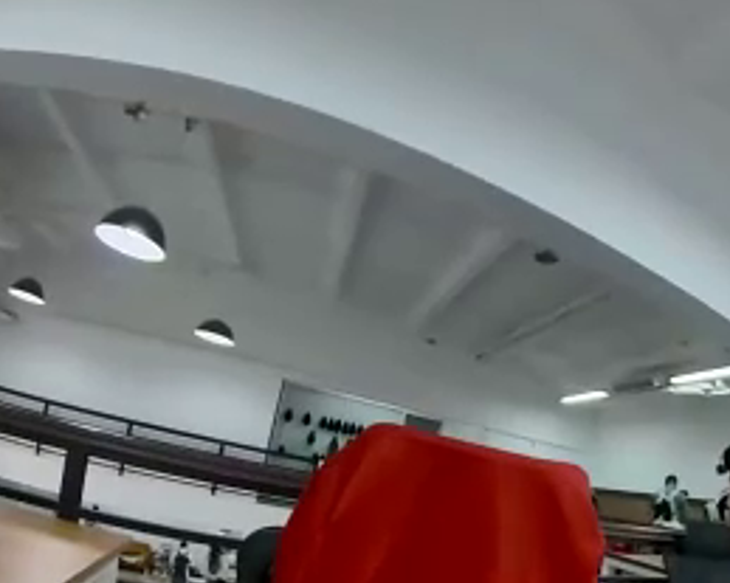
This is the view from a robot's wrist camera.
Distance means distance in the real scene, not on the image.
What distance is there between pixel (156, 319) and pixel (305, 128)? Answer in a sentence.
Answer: The real-world distance between pixel (156, 319) and pixel (305, 128) is approximately 6.06 m.
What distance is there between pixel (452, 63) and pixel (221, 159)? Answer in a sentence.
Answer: The real-world distance between pixel (452, 63) and pixel (221, 159) is approximately 3.66 m.
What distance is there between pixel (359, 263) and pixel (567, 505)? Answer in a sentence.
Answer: The real-world distance between pixel (359, 263) and pixel (567, 505) is approximately 6.06 m.
